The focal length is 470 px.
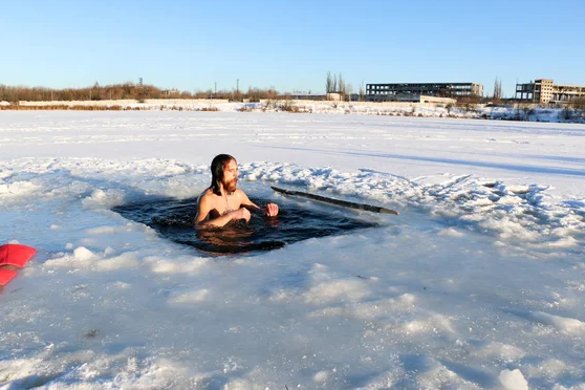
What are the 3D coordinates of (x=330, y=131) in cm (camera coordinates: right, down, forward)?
(112, -186, 1393)

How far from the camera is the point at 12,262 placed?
109 inches

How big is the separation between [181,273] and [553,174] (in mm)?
5642

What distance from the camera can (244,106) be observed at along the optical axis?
34234mm

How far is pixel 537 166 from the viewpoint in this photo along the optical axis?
7.35 m

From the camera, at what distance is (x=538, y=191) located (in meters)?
5.27

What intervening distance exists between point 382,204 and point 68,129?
1177 cm

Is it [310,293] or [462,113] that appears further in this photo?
[462,113]

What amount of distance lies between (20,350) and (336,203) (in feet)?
11.0

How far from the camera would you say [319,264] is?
2.99m

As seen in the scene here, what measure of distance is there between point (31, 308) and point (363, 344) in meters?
1.58

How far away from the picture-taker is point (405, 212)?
448cm

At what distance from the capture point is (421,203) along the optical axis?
4771mm

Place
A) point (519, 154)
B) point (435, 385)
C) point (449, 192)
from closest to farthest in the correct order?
point (435, 385) → point (449, 192) → point (519, 154)

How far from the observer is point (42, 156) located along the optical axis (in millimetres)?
8098

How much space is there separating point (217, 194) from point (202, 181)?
5.87ft

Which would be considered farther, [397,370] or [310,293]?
[310,293]

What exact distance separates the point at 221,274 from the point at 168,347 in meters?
0.94

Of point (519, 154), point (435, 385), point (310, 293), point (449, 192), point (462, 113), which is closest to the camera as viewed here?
point (435, 385)

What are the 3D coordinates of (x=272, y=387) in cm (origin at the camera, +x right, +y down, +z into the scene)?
(-7, 66, 162)

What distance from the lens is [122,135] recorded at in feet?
39.2

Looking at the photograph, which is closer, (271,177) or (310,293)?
(310,293)

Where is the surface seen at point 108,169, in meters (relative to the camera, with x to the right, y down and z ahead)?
(-2.67, -0.37, 6.84)
